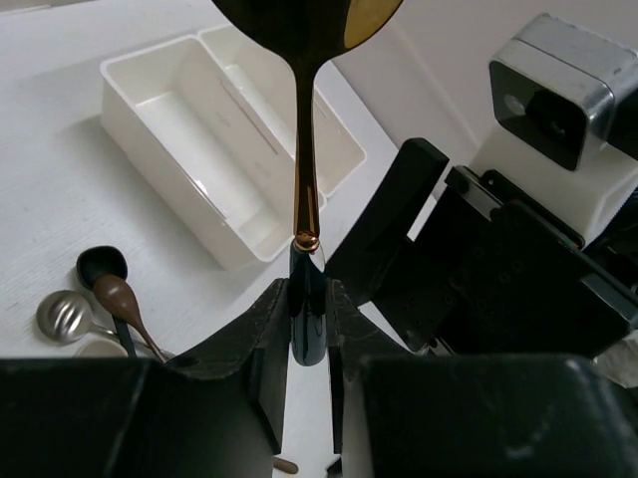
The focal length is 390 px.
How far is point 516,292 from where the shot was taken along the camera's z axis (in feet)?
0.52

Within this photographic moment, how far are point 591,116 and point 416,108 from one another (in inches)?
28.10

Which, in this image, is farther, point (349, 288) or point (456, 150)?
point (456, 150)

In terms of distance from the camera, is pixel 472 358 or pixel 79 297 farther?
pixel 79 297

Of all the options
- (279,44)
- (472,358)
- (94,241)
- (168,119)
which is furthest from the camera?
(168,119)

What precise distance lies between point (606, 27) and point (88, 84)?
2.348 ft

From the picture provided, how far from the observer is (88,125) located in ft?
1.48

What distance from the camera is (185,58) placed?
1.592ft

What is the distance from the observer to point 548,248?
147 millimetres

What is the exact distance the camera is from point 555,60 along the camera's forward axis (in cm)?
12.6

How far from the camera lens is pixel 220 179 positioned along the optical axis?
1.751ft

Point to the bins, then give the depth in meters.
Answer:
(190, 130), 0.530 meters

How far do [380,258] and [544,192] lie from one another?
7.6 cm

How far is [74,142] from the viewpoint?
436mm

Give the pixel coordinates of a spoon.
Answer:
(301, 149)

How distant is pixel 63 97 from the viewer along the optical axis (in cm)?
44.6

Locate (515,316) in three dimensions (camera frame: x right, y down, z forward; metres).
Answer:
(0.079, 0.029, 0.158)

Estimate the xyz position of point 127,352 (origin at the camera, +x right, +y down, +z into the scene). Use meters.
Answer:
(-0.191, 0.105, 0.379)

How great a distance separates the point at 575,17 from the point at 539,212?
0.60 meters
